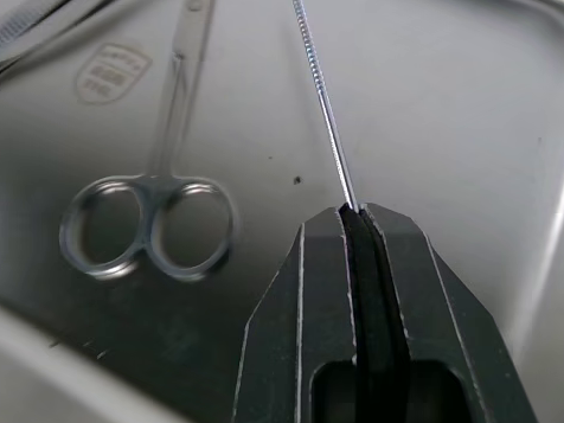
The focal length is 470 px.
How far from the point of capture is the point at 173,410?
0.313 ft

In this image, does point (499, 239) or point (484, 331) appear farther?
point (499, 239)

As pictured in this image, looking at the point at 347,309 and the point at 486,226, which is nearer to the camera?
the point at 347,309

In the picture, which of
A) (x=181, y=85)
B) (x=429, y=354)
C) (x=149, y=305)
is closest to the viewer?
(x=429, y=354)

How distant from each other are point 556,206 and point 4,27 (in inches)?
6.77

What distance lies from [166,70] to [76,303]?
2.81 inches

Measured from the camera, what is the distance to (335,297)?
66mm

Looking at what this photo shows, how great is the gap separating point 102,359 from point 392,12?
12.4 centimetres

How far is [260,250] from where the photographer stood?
0.359 ft

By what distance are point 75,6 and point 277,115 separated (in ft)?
0.273

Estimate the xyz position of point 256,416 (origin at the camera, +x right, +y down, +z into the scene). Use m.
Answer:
(-0.003, 0.024, 0.055)

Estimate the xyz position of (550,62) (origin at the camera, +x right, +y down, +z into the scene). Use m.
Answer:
(0.077, -0.043, 0.126)

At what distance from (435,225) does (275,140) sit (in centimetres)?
4.6

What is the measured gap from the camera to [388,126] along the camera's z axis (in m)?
0.122

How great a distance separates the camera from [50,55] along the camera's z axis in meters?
0.146

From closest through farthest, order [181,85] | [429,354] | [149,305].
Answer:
1. [429,354]
2. [149,305]
3. [181,85]

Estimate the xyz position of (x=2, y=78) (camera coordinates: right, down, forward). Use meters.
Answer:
(-0.085, -0.041, 0.143)

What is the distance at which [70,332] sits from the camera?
104mm

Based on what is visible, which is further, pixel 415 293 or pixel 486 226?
pixel 486 226

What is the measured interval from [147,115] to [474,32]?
0.325ft

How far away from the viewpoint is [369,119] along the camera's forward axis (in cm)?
12.2

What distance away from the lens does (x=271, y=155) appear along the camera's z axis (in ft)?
0.394

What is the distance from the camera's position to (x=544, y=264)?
0.104 m
